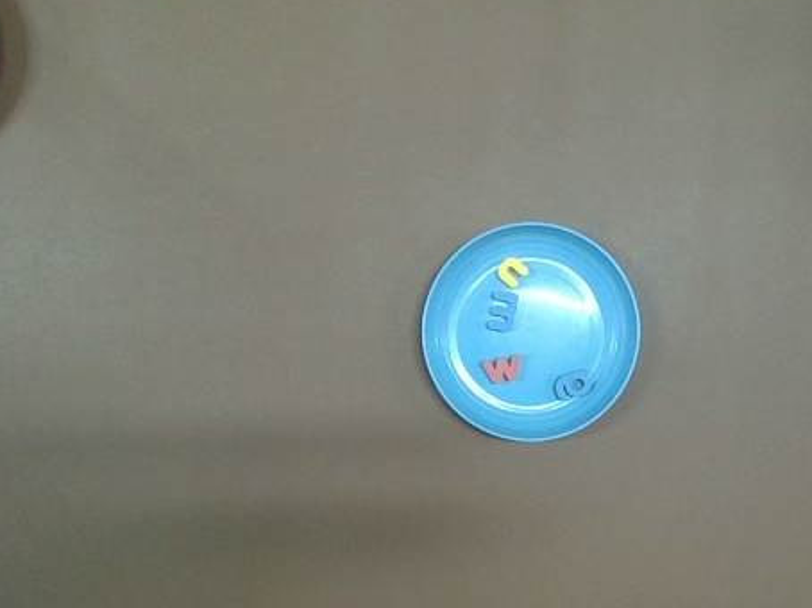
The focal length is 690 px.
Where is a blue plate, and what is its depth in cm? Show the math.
Pixel: (530, 319)
Endpoints: (531, 222), (531, 440)
Span in the image = 440 - 222 = 218 px
Physical span ≈ 19.6 cm
Depth = focal length * physical span / span in the image = 690 * 19.6 / 218 = 62.0 cm
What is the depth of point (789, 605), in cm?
67.1
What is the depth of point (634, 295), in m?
0.64
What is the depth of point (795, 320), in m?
0.65
